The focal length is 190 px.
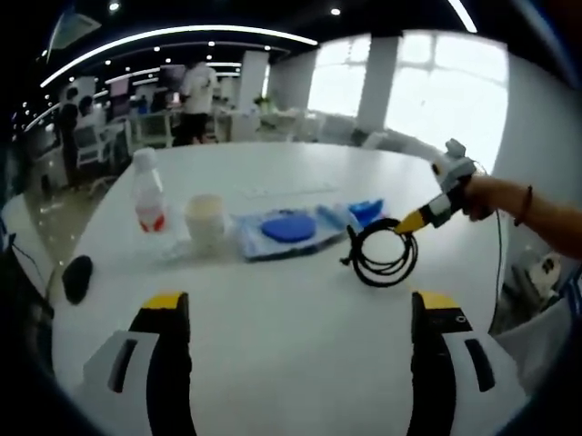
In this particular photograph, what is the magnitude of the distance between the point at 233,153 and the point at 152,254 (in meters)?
0.609

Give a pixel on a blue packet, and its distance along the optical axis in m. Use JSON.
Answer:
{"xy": [366, 211], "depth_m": 0.429}

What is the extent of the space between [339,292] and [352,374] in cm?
12.9

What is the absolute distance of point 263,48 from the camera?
3.918 m

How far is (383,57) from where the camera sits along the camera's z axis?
204.6 centimetres

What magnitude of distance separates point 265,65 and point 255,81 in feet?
1.915

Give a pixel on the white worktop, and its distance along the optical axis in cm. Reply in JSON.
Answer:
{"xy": [300, 318], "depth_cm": 22.2}

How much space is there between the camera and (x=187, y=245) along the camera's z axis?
0.962 ft

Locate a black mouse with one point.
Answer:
[76, 277]

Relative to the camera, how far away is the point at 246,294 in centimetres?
24.0

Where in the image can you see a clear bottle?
(146,193)

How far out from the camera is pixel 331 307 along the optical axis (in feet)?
0.791

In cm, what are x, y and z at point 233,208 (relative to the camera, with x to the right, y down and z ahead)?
(-14.6, -1.0, 41.2)

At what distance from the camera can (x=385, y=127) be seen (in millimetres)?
2469

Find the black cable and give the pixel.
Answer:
(382, 250)

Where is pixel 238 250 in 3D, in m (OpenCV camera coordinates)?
(-0.101, 0.063, 0.310)

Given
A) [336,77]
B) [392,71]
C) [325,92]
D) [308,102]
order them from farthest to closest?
[308,102]
[325,92]
[336,77]
[392,71]

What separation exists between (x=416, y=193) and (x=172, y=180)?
0.902 metres

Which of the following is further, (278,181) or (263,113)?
(263,113)

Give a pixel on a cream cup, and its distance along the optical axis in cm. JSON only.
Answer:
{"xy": [205, 221], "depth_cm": 24.9}

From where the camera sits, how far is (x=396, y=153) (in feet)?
4.780

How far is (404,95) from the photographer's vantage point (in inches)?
80.95

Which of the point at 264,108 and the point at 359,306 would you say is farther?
the point at 264,108
